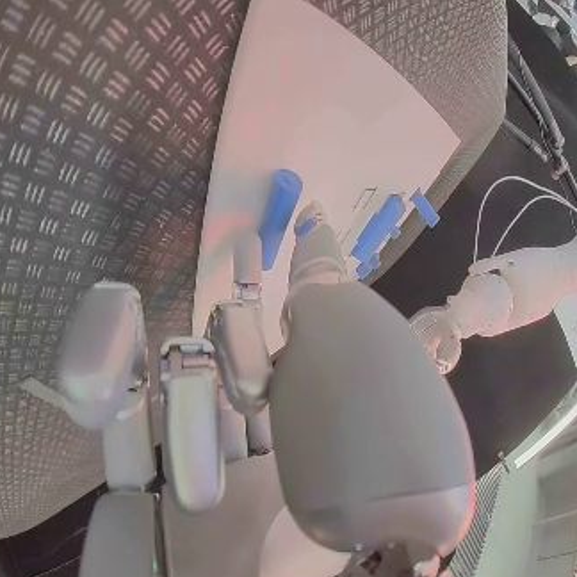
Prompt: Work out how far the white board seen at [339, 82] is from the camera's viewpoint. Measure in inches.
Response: 3.8 in

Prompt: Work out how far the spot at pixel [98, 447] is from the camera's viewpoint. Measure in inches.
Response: 7.6 in

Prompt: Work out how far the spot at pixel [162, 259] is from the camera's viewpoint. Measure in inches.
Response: 4.3 in

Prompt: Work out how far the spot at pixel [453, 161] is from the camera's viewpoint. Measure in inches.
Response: 14.1 in

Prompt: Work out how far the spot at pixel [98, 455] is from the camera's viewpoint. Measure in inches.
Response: 8.1 in

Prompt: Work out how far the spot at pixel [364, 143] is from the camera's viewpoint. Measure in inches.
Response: 5.7 in

